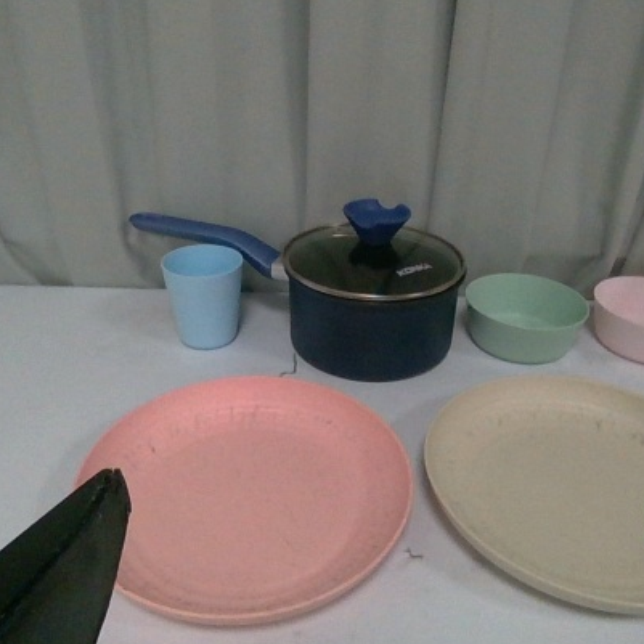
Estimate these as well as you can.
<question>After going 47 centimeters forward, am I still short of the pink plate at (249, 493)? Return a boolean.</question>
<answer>false</answer>
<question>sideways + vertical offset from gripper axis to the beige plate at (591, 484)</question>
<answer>19.1 centimeters to the right; 25.3 centimeters down</answer>
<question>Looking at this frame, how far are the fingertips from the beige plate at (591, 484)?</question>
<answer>41.8 centimeters</answer>
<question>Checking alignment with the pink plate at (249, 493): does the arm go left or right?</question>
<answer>left</answer>
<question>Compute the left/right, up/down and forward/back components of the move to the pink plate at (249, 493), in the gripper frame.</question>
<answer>5.6 centimeters to the left; 25.0 centimeters down; 26.0 centimeters forward</answer>
